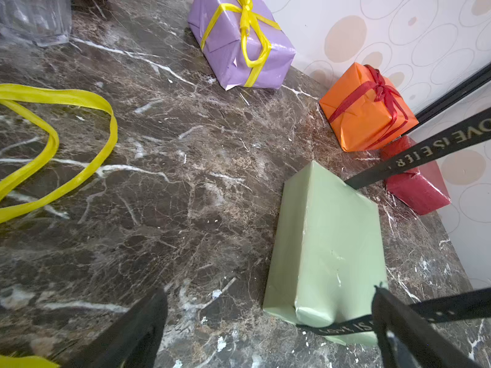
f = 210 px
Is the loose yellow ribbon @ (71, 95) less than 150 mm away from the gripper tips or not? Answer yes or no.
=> no
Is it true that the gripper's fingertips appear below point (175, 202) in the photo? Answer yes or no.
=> yes
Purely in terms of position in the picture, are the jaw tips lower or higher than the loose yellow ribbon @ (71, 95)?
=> lower
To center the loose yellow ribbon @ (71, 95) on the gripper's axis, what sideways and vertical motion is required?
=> left 191 mm and up 70 mm
